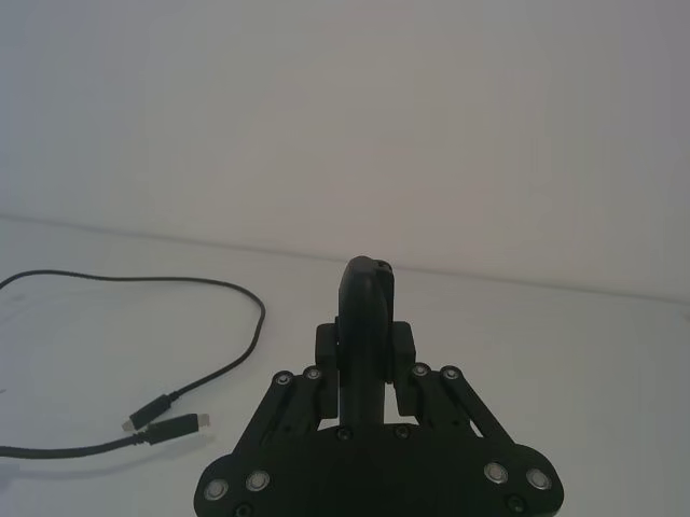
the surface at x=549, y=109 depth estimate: 46 cm.
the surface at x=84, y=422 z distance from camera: 30 cm.
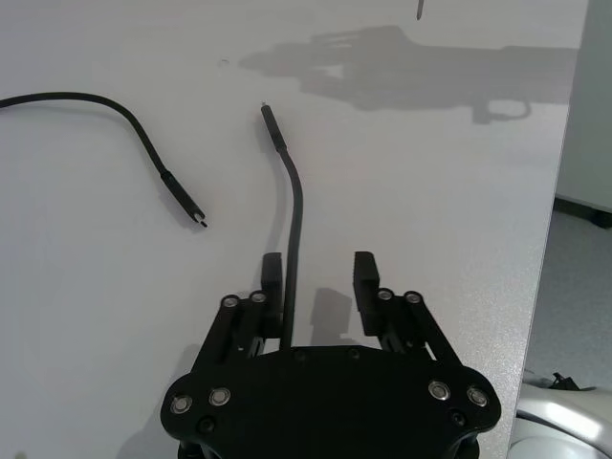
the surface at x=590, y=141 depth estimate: 94 cm.
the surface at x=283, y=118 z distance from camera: 24 cm.
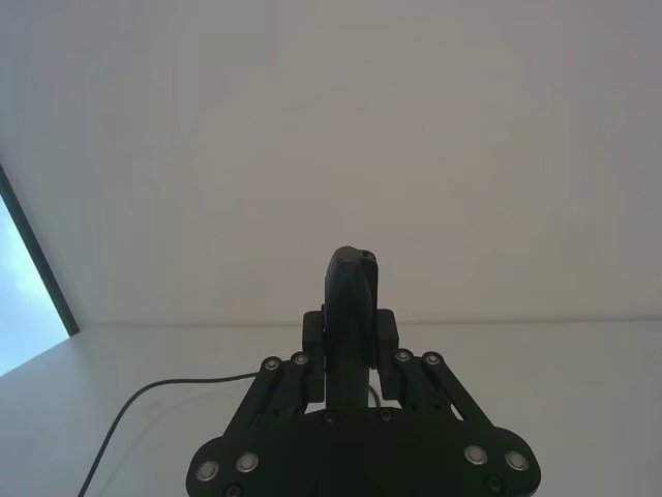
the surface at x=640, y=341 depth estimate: 44 cm.
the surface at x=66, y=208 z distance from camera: 72 cm.
